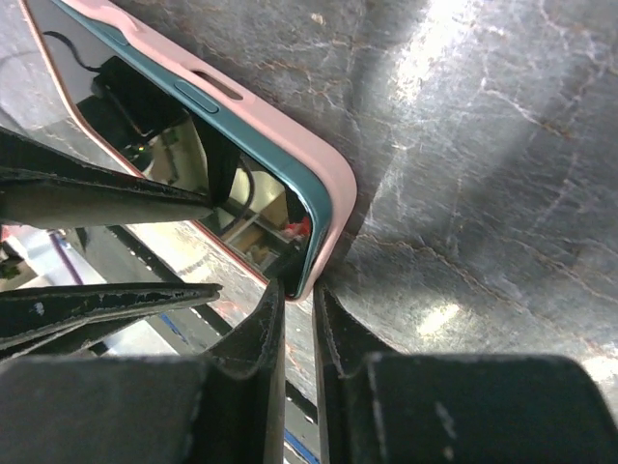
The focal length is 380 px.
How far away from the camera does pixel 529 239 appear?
3.42 inches

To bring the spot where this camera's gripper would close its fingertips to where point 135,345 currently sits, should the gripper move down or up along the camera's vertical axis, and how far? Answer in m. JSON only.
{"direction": "down", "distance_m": 0.127}

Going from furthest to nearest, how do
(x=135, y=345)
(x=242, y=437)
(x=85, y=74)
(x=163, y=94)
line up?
(x=135, y=345)
(x=85, y=74)
(x=163, y=94)
(x=242, y=437)

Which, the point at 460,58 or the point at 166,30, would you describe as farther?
the point at 166,30

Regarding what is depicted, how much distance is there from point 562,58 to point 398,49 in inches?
1.23

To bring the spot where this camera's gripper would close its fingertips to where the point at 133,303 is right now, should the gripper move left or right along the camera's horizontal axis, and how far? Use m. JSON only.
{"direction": "left", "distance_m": 0.049}

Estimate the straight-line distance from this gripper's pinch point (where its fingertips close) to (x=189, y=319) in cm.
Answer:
16.9

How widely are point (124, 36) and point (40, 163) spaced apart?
4.9 cm

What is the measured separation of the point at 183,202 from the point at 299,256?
4.3 centimetres

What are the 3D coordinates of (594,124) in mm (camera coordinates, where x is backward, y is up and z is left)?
(-67, 20, -52)

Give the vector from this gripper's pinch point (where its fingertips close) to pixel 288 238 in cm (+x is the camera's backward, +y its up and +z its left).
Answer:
(2.4, 1.9, 0.4)

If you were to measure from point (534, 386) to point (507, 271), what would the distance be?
0.069m

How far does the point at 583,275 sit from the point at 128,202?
124 millimetres

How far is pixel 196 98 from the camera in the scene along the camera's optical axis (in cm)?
10.8

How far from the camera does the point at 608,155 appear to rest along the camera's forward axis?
6.9 centimetres

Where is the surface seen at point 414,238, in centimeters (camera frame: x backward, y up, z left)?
(-10.8, -0.2, -3.1)

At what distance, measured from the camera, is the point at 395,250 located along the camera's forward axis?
0.380 feet

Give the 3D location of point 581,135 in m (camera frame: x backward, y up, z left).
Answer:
(-0.070, 0.018, -0.051)

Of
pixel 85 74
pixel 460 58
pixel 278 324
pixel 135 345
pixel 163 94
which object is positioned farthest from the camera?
pixel 135 345

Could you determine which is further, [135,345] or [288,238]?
[135,345]

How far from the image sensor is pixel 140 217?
0.433ft

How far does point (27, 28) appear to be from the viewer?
193 mm

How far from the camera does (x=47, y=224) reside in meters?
0.128

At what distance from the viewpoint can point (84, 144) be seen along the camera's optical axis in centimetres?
23.3

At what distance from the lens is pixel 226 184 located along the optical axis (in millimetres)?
129

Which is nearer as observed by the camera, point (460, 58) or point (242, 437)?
point (242, 437)

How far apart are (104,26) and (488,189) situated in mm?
125
